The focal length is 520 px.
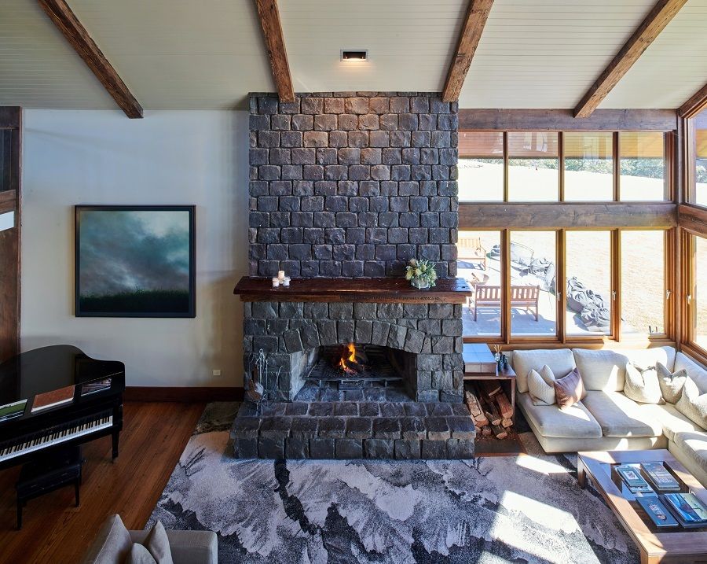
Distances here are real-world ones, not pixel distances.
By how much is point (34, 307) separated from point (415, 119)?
5.30 metres

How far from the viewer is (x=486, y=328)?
7.01 meters

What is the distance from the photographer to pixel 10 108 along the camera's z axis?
6.36 meters

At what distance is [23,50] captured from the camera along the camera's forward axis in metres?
5.41

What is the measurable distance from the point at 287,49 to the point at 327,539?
463cm

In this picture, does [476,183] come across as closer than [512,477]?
No

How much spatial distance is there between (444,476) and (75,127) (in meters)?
5.93

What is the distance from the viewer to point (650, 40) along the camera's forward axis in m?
5.14

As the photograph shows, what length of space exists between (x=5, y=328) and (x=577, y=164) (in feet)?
24.7

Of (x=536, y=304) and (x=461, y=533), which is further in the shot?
(x=536, y=304)

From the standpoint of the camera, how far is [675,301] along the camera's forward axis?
6.91 metres

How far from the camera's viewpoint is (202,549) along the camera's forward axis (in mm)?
3479

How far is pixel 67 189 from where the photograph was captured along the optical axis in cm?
654

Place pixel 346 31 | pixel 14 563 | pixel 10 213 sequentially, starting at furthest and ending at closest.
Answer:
pixel 10 213, pixel 346 31, pixel 14 563

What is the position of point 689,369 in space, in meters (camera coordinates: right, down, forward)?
(4.02, 1.04, 6.25)

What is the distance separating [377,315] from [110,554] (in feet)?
11.4

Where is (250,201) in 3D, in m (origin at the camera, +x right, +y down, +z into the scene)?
(-1.19, -0.93, 6.06)

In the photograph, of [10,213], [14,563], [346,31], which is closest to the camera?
[14,563]

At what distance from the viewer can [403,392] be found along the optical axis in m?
6.20

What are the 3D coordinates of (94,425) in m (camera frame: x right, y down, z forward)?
(-2.43, 1.35, 4.89)

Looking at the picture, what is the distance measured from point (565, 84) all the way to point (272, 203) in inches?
144

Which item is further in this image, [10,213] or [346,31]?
[10,213]

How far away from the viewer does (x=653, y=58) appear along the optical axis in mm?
5645
